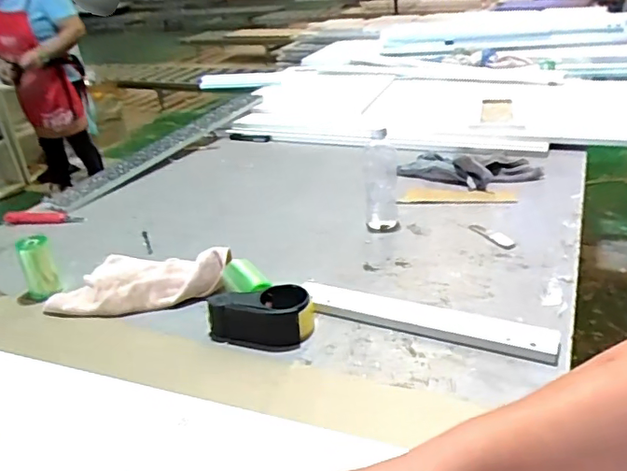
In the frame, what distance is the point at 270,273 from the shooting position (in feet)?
3.023

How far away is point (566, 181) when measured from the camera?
115.2 cm

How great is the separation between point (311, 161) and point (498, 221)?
19.87 inches

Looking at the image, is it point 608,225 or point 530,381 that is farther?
point 608,225

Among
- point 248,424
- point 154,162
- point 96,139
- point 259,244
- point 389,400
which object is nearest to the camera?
point 248,424

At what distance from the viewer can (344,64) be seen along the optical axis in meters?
1.841

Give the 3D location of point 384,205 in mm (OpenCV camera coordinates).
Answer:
(138, -59, 1049)

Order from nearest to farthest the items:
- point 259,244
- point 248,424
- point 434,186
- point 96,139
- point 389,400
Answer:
point 248,424
point 389,400
point 259,244
point 434,186
point 96,139

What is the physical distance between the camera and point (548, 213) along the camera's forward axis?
1.053m

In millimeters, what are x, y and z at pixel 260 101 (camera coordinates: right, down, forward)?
(-152, -386, 1565)

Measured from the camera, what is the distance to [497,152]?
1.260 m

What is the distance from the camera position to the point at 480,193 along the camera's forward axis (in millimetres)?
1127

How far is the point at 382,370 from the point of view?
2.373ft

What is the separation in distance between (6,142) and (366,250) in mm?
1947

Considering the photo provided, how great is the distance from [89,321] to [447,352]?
539 millimetres

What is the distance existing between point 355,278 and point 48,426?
50.8 cm

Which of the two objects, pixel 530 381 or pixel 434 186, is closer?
pixel 530 381

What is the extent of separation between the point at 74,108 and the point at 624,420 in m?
2.272

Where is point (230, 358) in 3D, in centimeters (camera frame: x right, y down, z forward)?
(-11.5, 17.1, 75.6)

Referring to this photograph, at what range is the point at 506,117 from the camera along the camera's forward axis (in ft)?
4.841

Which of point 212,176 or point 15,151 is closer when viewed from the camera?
point 212,176

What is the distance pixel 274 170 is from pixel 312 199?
0.217 m

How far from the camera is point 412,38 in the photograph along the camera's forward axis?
1959mm
